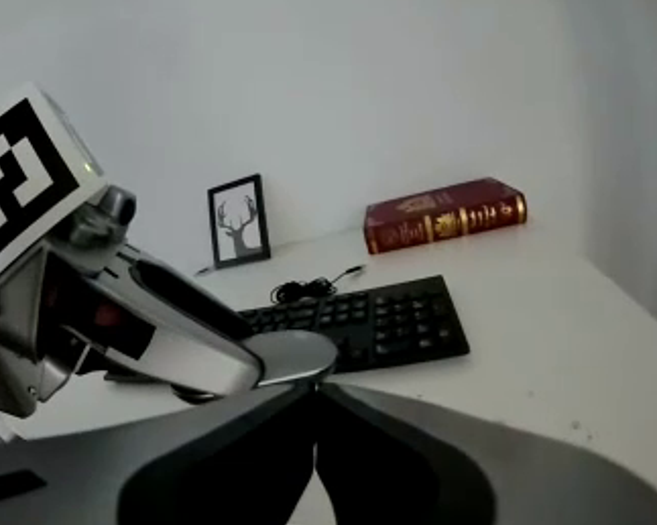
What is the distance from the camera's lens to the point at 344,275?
1.577ft

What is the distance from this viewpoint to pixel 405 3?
48.0 centimetres

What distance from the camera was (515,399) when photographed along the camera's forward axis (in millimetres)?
196

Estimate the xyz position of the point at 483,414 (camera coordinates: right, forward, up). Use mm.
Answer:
(110, 197, -109)

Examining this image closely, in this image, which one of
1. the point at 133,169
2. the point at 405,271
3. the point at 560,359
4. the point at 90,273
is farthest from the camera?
the point at 133,169

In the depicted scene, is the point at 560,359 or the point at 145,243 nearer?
the point at 560,359

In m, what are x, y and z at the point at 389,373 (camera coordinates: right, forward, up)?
(0.054, 0.263, -0.098)

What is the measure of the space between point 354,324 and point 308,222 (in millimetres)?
438

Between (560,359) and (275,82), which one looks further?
(275,82)

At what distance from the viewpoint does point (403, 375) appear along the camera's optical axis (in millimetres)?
256

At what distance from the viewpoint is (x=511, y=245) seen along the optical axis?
0.404 metres

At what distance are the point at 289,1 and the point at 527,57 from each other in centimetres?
50.5

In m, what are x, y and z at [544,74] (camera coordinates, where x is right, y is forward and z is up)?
(0.439, 0.481, 0.370)

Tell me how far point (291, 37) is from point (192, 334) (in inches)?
25.69

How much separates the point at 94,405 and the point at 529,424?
1.485 feet

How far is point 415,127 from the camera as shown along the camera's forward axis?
58.5 cm

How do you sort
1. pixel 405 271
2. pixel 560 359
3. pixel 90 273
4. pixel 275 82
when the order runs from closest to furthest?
1. pixel 90 273
2. pixel 560 359
3. pixel 405 271
4. pixel 275 82

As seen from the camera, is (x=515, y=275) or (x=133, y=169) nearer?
(x=515, y=275)

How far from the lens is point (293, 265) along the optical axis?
23.23 inches

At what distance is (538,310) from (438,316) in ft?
0.336

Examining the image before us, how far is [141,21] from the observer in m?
0.577

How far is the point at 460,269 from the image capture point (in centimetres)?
39.1

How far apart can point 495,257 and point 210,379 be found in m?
0.380
